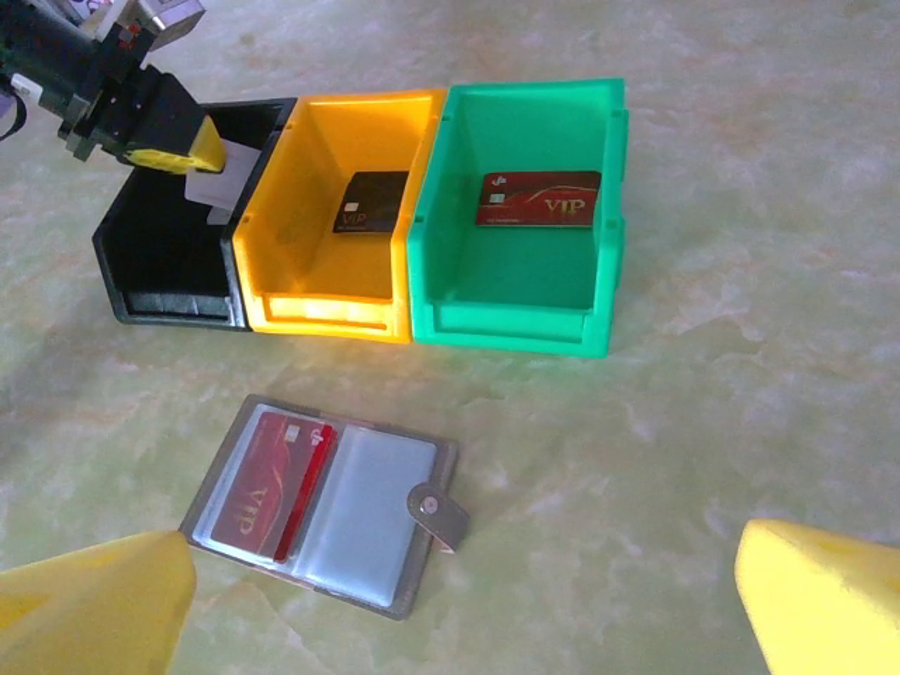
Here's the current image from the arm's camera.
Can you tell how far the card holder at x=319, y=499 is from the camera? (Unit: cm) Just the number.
33.5
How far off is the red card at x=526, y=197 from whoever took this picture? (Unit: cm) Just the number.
41.6
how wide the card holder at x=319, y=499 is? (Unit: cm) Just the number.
10.3
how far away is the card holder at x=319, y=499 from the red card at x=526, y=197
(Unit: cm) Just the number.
26.1
